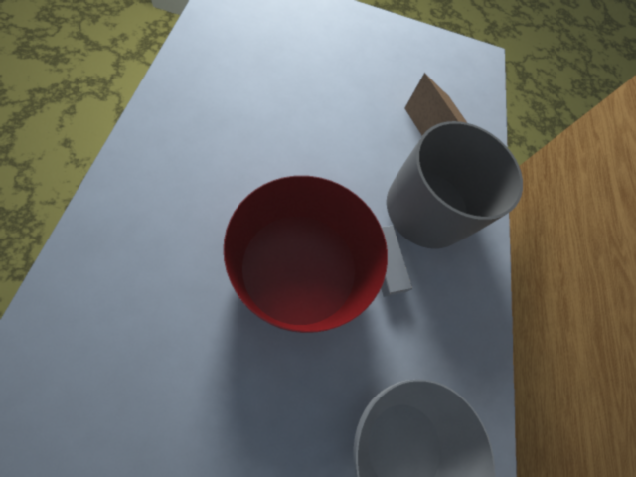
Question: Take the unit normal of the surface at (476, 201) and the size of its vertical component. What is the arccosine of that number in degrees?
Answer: 87 degrees.

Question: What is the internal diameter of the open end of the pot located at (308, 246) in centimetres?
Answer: 15 cm.

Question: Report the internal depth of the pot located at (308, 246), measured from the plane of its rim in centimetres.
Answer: 7 cm.

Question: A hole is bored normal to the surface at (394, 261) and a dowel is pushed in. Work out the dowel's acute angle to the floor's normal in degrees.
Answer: 0 degrees.

